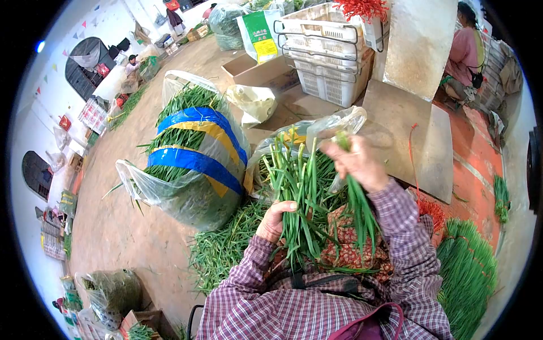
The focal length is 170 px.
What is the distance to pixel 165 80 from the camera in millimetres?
520

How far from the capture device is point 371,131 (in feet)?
1.679

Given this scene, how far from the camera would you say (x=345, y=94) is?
3.065 feet

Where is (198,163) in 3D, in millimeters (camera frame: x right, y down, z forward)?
(-242, -23, 507)

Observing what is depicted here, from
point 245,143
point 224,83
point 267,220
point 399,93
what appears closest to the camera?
point 267,220

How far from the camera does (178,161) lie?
1.576 feet

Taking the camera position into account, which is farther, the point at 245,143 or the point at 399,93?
the point at 245,143

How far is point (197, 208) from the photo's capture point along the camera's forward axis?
23.04 inches

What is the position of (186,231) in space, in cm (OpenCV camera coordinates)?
(-56.4, 37.5, 94.3)

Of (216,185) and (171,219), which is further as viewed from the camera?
(171,219)

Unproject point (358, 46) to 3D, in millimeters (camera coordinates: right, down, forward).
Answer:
(410, -617, 625)

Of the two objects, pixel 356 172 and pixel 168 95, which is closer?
pixel 356 172

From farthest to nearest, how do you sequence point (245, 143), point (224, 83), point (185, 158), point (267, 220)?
point (224, 83), point (245, 143), point (185, 158), point (267, 220)

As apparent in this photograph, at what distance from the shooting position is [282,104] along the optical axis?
1.191 meters

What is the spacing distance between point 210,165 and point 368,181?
47.1cm

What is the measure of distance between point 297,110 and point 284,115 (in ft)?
0.329

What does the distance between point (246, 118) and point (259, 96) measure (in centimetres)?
17.6

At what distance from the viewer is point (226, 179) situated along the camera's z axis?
0.660 m

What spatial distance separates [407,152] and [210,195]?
2.283ft

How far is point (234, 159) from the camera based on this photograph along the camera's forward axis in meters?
0.705

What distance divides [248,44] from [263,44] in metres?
0.112

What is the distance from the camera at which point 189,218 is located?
61.9cm

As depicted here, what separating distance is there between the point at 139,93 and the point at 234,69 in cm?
283.5
